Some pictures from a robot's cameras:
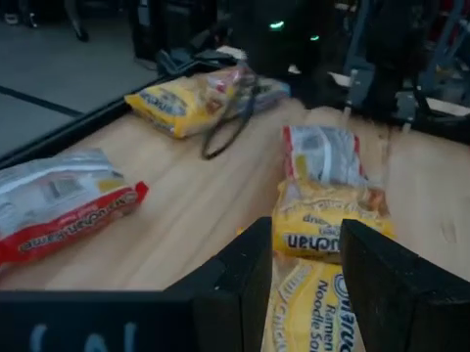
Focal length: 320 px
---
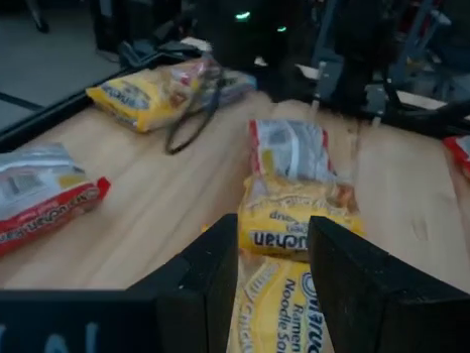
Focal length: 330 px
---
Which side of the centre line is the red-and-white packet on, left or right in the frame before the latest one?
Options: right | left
left
